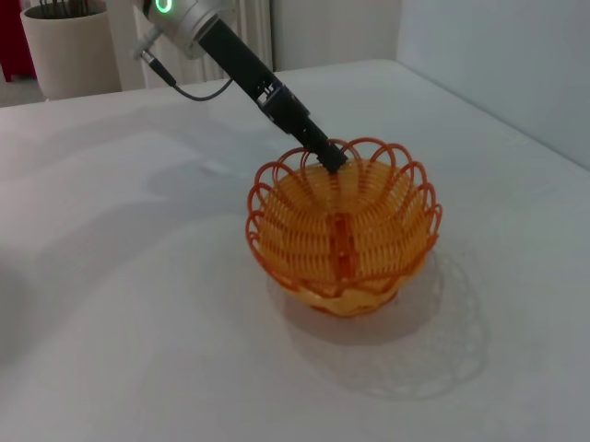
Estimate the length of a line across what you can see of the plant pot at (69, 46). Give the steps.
Physical size ≈ 25.3 cm
Opposite edges: (31, 55), (112, 39)
Apparent size = √((112 − 31)² + (55 − 39)²) = 83 px
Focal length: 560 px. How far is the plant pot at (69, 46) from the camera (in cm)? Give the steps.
Distance from the camera = focal length × physical size / apparent size = 560 × 25.3 / 83 = 170.7 cm
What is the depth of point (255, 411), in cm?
29.7
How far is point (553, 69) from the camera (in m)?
0.546
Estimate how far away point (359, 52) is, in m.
1.220
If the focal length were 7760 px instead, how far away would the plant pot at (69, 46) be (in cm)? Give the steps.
Distance from the camera = focal length × physical size / apparent size = 7760 × 25.3 / 83 = 2365.4 cm
